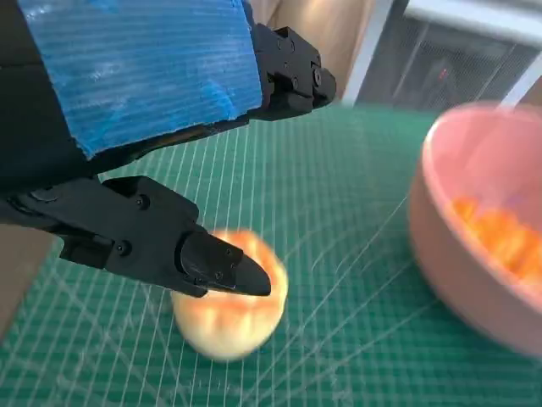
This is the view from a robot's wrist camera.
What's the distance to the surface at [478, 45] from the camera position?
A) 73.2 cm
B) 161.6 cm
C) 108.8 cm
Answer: C
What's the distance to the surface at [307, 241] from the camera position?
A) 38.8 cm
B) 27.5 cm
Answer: B
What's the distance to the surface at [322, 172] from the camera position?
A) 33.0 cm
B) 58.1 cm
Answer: A
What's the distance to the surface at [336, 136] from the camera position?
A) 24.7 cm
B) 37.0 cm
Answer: B
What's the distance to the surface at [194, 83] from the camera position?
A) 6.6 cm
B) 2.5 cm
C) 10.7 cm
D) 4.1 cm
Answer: A
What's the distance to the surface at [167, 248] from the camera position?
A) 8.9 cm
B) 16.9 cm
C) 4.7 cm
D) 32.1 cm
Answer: A
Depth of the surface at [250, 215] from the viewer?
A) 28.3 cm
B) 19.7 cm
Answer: A
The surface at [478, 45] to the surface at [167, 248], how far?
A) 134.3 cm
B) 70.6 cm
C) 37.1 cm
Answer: A
